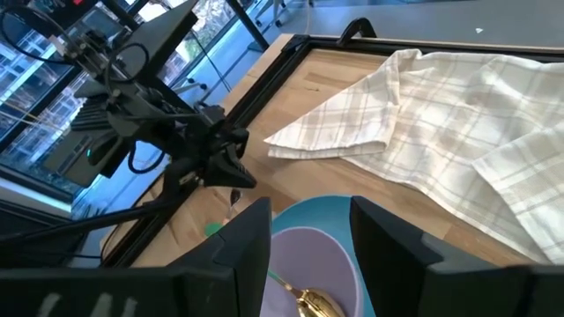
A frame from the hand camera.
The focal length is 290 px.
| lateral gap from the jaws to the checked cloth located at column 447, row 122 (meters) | right by 0.21 |
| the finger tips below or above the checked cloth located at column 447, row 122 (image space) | below |
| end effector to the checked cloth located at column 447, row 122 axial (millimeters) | 295 |
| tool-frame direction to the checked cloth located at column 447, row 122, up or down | down |
